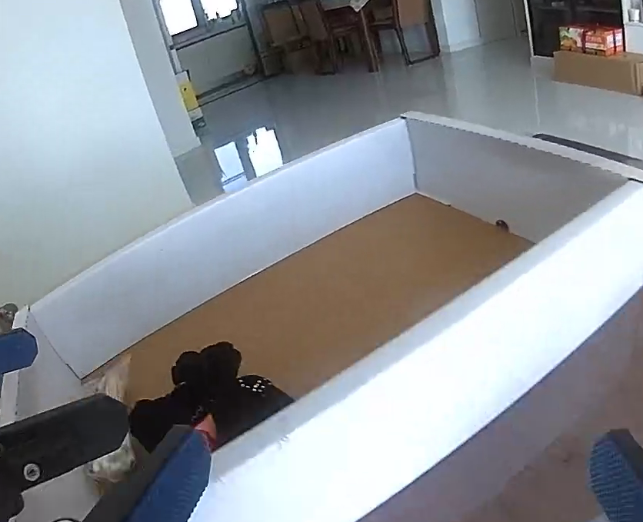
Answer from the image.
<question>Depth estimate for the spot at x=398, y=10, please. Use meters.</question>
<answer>3.681 meters</answer>
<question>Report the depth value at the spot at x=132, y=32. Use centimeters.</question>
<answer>272.2 centimeters</answer>
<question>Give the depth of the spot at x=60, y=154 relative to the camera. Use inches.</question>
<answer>65.4 inches</answer>
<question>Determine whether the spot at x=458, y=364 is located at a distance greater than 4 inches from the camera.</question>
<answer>Yes</answer>
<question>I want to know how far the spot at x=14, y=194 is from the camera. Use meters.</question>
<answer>1.612 meters</answer>
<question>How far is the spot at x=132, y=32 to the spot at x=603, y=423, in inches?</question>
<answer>130.2 inches</answer>
